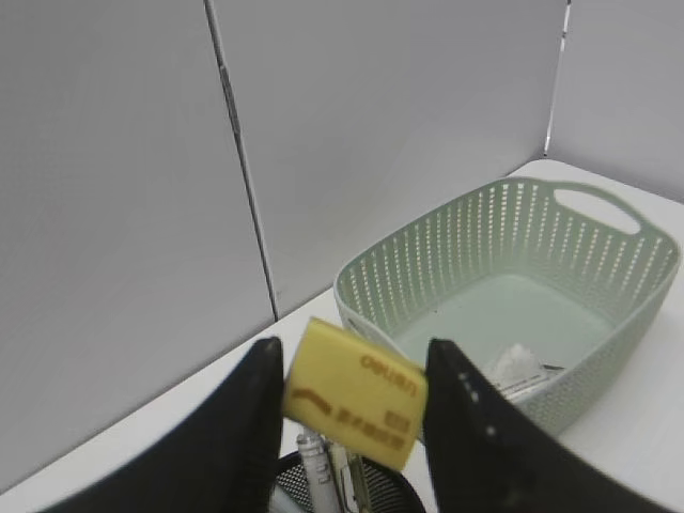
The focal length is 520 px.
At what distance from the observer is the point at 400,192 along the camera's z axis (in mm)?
489

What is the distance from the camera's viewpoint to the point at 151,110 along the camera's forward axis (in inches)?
12.03

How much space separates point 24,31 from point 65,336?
176mm

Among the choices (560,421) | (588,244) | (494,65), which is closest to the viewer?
(560,421)

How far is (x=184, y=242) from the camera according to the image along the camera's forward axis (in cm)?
35.5

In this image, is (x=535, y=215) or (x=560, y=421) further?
(x=535, y=215)

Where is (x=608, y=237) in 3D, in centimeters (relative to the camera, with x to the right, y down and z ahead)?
(19.5, 0.1, 38.6)

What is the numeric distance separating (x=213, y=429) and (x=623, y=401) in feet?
1.140

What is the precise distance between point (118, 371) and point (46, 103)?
0.184 m

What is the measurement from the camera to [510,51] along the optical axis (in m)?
0.517

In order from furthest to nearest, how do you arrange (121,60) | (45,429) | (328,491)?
(45,429) → (121,60) → (328,491)

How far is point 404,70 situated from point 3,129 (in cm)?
28.7

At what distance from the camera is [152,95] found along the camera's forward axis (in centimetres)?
30.3

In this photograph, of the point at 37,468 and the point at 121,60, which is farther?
the point at 37,468

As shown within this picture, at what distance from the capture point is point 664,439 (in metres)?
0.326

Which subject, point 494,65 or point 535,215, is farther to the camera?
point 494,65

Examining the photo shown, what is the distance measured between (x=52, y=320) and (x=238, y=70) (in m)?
0.189

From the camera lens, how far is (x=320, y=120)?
15.35 inches

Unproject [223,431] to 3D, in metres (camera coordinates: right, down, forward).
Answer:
(-0.018, 0.030, 0.080)

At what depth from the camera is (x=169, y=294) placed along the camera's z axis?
0.363 meters

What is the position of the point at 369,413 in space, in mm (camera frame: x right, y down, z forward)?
(6, 37, 111)

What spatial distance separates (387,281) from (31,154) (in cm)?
23.8

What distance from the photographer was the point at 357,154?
0.430m
